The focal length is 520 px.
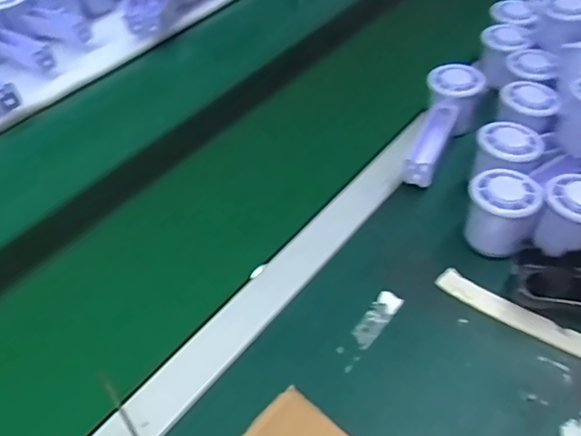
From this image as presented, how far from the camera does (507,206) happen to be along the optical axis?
0.41m

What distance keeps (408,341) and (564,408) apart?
4.65 inches

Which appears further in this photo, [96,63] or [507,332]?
[96,63]

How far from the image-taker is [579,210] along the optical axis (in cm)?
39.4

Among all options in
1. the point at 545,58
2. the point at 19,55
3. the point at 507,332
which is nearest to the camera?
the point at 507,332

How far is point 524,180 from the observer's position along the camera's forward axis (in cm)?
43.1

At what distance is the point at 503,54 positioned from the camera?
575 millimetres

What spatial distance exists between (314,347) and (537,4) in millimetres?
495

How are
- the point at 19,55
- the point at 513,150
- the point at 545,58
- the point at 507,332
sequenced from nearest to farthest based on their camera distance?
the point at 507,332 < the point at 513,150 < the point at 545,58 < the point at 19,55

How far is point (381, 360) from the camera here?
39.6cm

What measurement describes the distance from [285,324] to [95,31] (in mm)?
530

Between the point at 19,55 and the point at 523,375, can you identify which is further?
the point at 19,55

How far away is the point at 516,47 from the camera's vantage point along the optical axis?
1.879 ft

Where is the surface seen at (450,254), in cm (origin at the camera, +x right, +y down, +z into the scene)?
(14.2, 3.2, 45.1)

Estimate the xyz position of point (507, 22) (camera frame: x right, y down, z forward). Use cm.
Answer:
(26.2, -23.7, 60.8)

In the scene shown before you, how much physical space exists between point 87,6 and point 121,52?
128 millimetres

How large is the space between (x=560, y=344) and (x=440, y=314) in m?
0.09

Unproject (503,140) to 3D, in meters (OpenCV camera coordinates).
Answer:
(0.193, -0.070, 0.457)

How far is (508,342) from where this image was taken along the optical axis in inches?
15.51

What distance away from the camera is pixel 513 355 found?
15.18 inches

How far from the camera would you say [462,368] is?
38.7 cm

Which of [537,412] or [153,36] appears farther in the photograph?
[153,36]

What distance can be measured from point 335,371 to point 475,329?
0.383 ft
